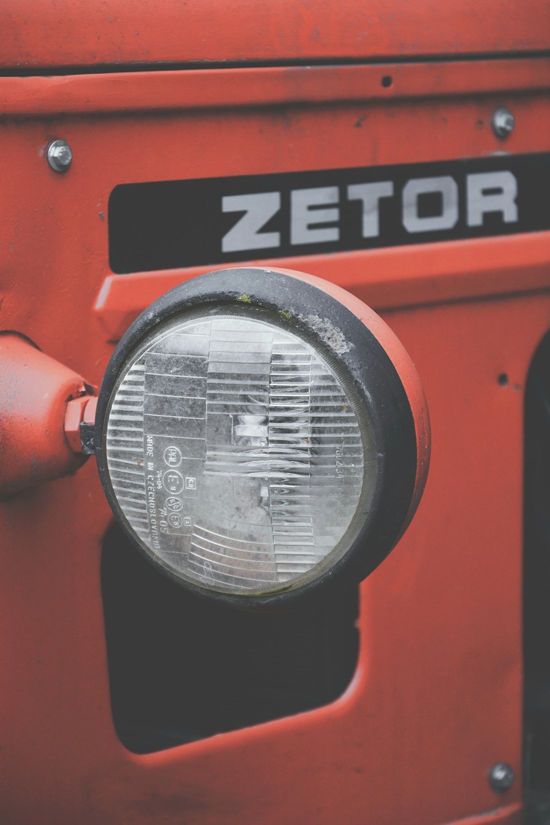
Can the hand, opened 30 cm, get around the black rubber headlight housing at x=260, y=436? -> Yes.
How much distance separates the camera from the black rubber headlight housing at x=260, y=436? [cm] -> Approximately 79.7 cm.
